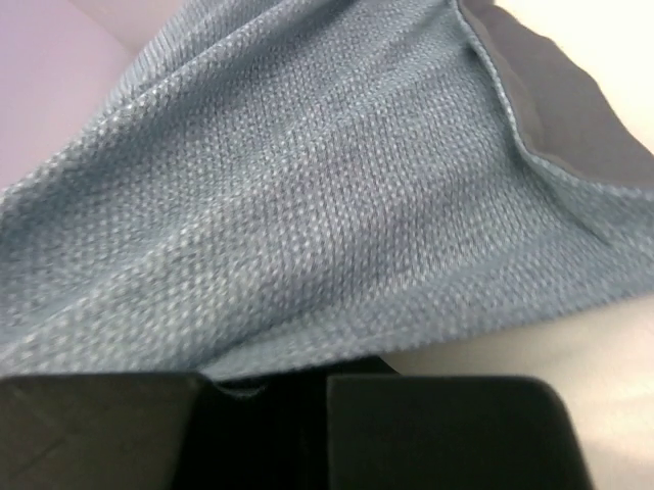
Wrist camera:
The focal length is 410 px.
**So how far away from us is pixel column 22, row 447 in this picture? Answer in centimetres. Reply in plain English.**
In this image, the depth of pixel column 22, row 447 is roughly 3.1 cm.

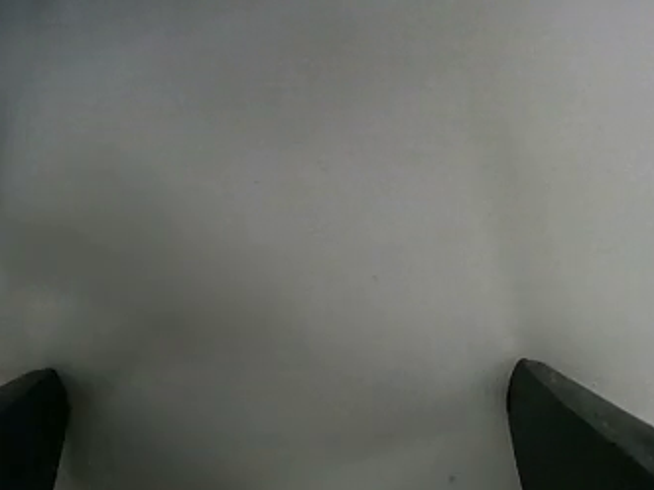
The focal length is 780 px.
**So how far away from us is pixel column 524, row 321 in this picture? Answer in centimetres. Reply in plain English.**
In this image, the depth of pixel column 524, row 321 is roughly 15.2 cm.

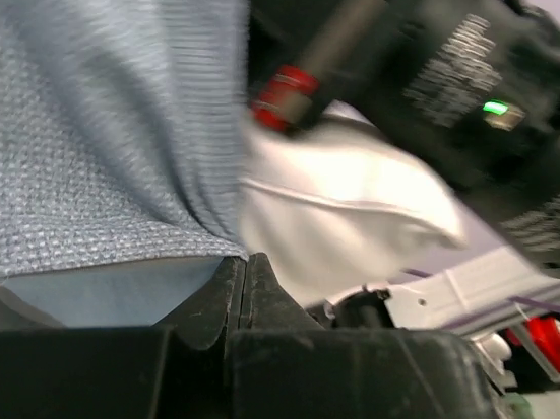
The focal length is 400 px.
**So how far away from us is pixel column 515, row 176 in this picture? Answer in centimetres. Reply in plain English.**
In this image, the depth of pixel column 515, row 176 is roughly 13.4 cm.

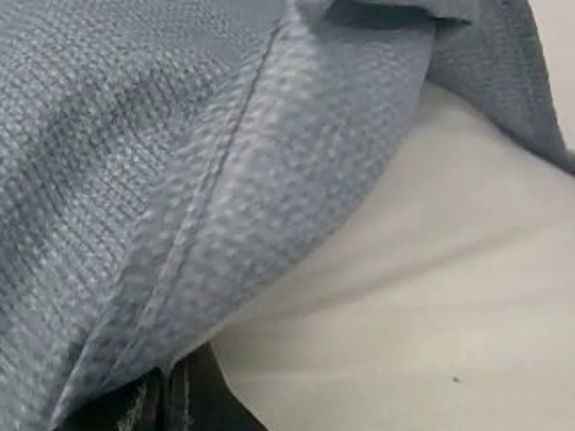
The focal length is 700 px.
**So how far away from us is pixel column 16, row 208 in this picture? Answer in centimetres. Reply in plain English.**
In this image, the depth of pixel column 16, row 208 is roughly 12.4 cm.

